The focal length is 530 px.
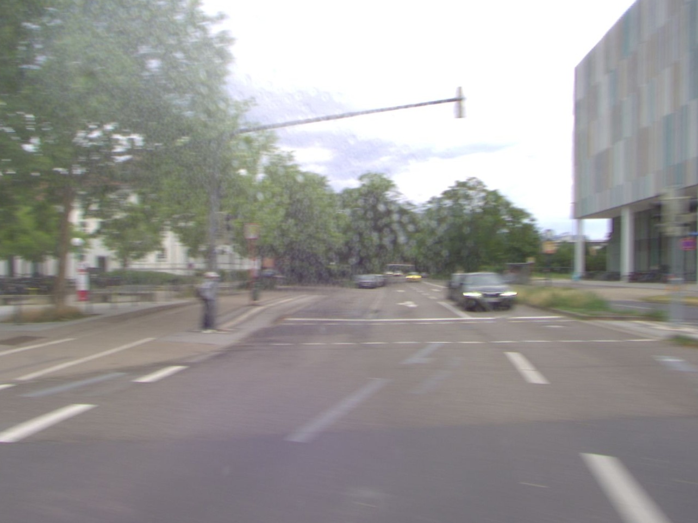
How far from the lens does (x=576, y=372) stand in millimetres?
8279

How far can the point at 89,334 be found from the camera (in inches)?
508

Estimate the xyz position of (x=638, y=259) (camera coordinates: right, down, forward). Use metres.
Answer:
(34.66, -0.12, 67.45)

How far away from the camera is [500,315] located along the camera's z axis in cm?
1914

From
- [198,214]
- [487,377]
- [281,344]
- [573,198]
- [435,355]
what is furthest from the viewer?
[573,198]

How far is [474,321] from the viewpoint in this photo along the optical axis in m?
17.2

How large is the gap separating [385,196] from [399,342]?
68.9 metres

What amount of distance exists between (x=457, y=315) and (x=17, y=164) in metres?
14.7

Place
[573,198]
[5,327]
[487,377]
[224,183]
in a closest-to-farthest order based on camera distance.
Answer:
1. [487,377]
2. [5,327]
3. [224,183]
4. [573,198]

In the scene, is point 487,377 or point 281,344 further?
point 281,344

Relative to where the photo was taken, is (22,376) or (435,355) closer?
(22,376)

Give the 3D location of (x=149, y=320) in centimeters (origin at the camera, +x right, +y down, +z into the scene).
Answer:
(-624, 176, 1616)

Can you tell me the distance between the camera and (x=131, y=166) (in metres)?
18.8

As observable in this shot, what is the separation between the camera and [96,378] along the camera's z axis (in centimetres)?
798

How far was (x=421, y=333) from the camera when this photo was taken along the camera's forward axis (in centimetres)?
1432

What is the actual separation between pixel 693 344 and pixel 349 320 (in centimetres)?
1011

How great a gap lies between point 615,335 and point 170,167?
13.9 meters

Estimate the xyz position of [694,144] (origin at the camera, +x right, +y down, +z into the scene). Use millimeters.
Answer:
(28483, -9253, 47083)

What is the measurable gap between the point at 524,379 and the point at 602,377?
1122 millimetres

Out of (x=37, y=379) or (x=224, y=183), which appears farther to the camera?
(x=224, y=183)

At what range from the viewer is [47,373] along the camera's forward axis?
8.38 m

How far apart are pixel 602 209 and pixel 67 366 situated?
66.7 metres

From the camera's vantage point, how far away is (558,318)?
17.6 m
